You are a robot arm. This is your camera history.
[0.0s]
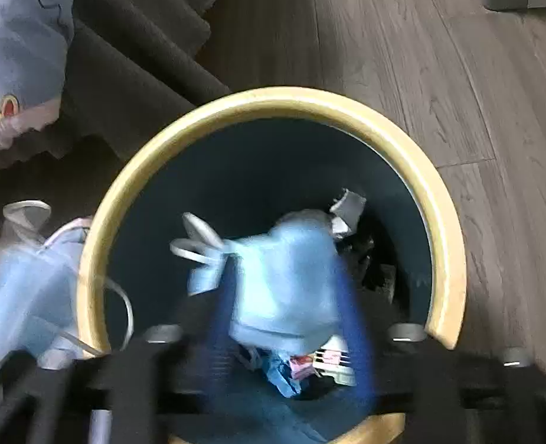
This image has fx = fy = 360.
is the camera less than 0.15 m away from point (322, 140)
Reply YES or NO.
NO
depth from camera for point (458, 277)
~0.161 m
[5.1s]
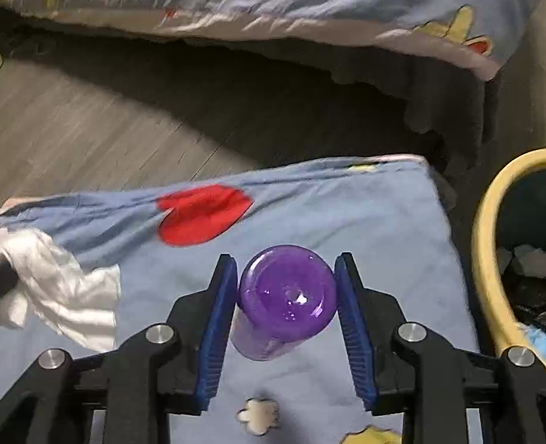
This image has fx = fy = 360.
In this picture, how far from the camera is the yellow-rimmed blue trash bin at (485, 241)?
~0.263 m
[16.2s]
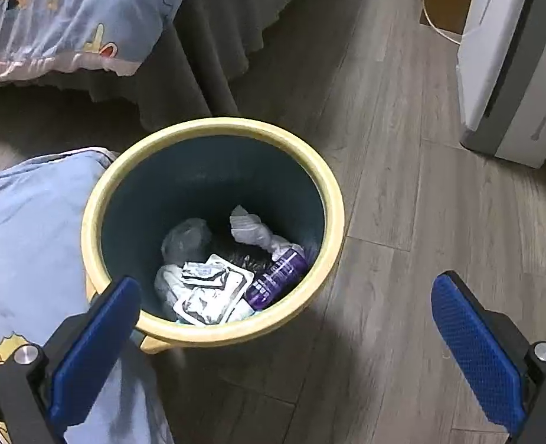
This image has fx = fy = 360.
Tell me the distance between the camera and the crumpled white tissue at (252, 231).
~0.484 m
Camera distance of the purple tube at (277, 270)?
~0.457 m
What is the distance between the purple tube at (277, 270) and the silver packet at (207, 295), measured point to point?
~0.094 m
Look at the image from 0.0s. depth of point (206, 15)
~0.779 m
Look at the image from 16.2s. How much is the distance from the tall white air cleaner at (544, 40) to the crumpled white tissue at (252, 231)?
~0.631 m
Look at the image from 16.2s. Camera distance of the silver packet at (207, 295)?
~0.451 m
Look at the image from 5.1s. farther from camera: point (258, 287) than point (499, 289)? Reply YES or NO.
NO
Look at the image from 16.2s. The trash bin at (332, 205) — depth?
~0.341 m
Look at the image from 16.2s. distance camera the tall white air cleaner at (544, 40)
~0.471 m
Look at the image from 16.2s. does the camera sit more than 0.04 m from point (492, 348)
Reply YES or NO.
YES
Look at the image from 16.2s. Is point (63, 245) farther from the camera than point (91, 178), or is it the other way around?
point (91, 178)
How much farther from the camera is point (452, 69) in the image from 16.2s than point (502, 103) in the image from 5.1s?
0.246 m
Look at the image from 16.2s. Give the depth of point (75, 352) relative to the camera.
~0.073 m
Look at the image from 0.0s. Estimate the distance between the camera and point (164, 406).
~0.067 m
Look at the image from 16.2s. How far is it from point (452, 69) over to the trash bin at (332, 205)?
~0.892 m
